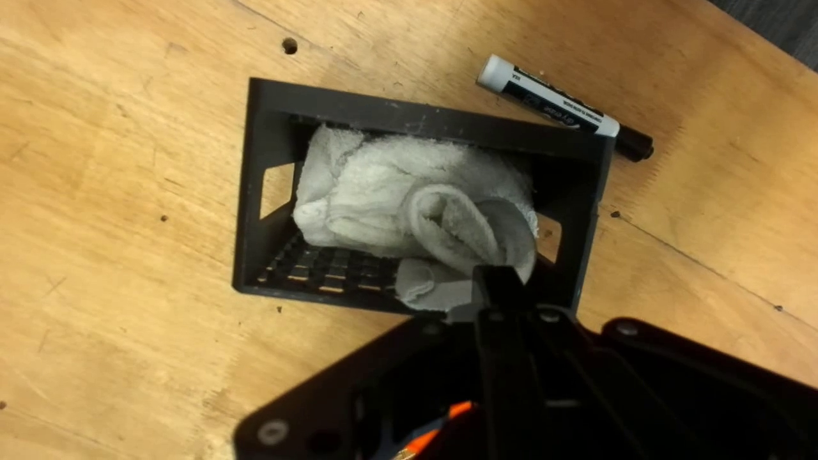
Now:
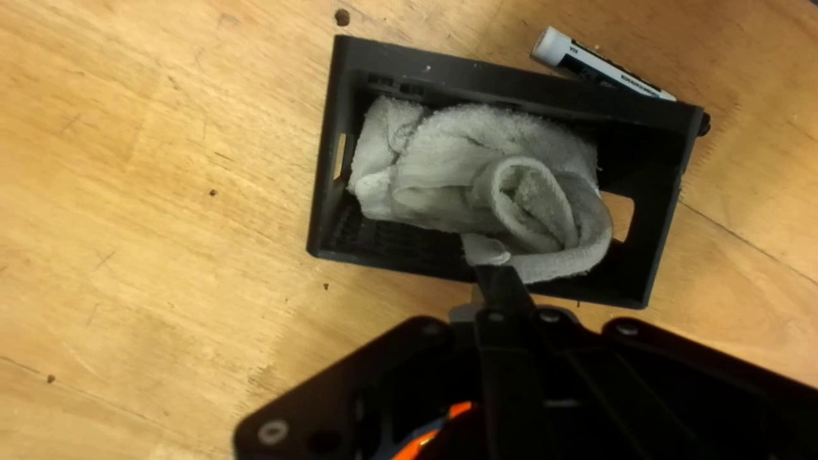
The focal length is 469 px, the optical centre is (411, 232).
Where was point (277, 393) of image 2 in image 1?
[233, 416]
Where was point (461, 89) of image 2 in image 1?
[377, 124]
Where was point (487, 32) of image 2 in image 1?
[434, 60]
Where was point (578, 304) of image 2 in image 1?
hidden
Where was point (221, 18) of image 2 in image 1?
[169, 48]
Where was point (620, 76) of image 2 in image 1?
[562, 102]
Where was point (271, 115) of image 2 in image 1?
[221, 141]
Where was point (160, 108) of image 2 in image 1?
[110, 135]
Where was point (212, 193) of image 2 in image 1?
[163, 218]
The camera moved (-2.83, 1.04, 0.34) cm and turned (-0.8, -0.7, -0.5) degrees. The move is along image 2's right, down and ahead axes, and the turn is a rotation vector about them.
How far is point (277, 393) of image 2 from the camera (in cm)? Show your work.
Match in image 1: (233, 416)
Lens distortion: small
Corrected for the turn = (233, 416) rotated by (0.8, 0.7, 0.5) degrees = (239, 406)
Disparity in x = 239 - 277 = -38 px
Pixels from centre = 239 - 411 = -172 px
Depth = (focal length · move right - pixels from centre · move ahead) / disparity = (469 · (-2.83) - (-172) · 0.34) / (-38) = (-1327.27 - (-58.48)) / (-38) = -1268.79 / (-38) = 33.4 cm
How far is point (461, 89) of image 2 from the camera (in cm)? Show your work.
Match in image 1: (377, 124)
Lens distortion: small
Corrected for the turn = (377, 124) rotated by (0.8, 0.7, 0.5) degrees = (384, 117)
Disparity in x = 384 - 461 = -77 px
Pixels from centre = 384 - 411 = -27 px
Depth = (focal length · move right - pixels from centre · move ahead) / disparity = (469 · (-2.83) - (-27) · 0.34) / (-77) = (-1327.27 - (-9.18)) / (-77) = -1318.09 / (-77) = 17.1 cm
